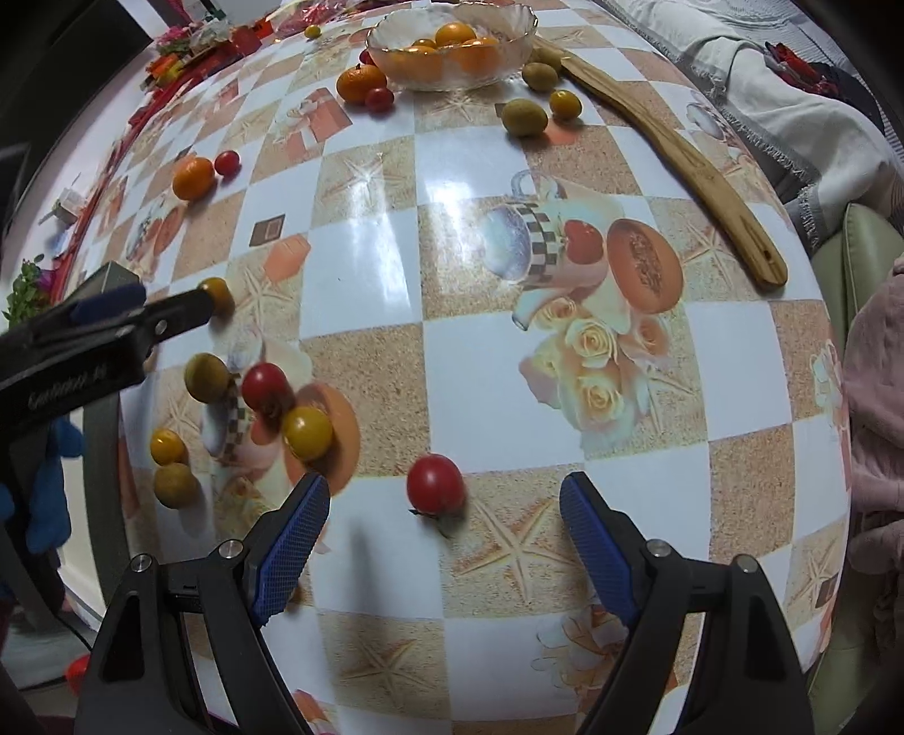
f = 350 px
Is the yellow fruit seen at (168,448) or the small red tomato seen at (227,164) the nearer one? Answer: yellow fruit
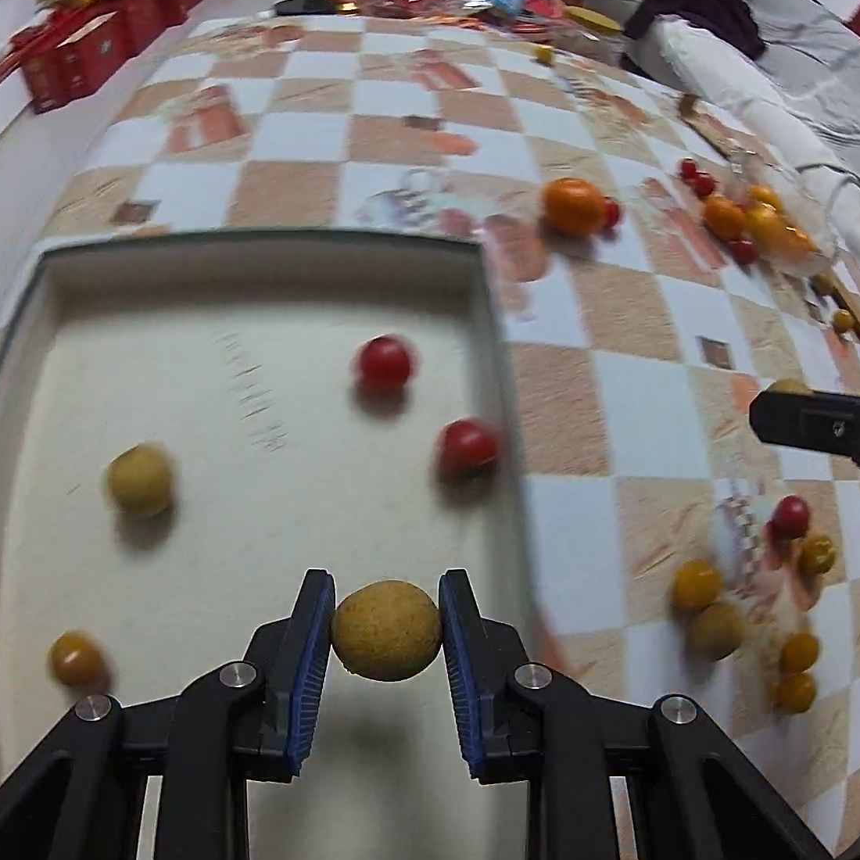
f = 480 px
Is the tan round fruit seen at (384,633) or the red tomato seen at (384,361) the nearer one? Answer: tan round fruit
